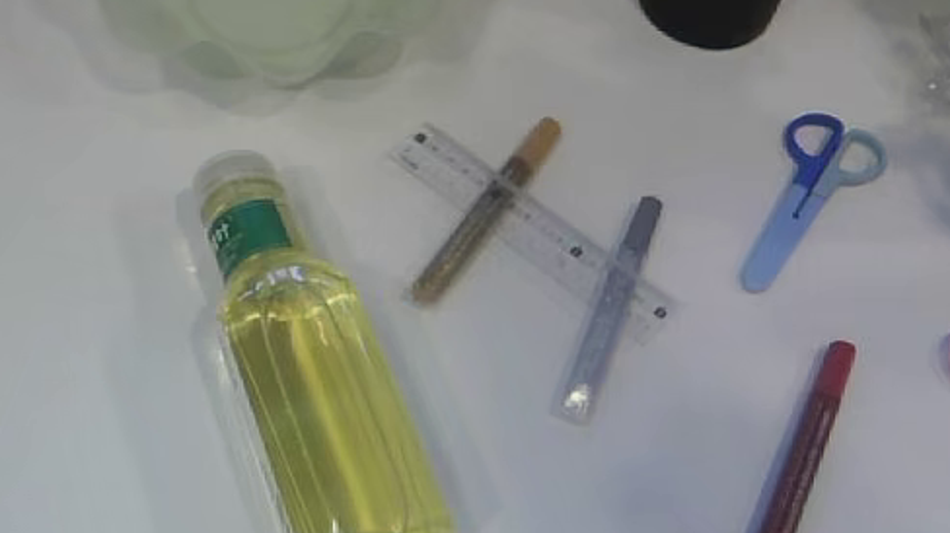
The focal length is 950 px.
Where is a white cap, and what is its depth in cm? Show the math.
Location: (234, 166)
Edges: (194, 185), (265, 159)
Size in pixels = sqrt((265 - 194)^2 + (185 - 159)^2) = 76 px
Physical size ≈ 3.4 cm
Depth = focal length * physical size / size in pixels = 950 * 3.4 / 76 = 42.5 cm
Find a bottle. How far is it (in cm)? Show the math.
Location: (368, 520)
Edges: (245, 395), (377, 342)
Size in pixels = sqrt((377 - 245)^2 + (395 - 342)^2) = 142 px
Physical size ≈ 5.7 cm
Depth = focal length * physical size / size in pixels = 950 * 5.7 / 142 = 38.1 cm
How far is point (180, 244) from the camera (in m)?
0.467
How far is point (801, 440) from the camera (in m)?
0.431
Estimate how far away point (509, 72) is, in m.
0.526
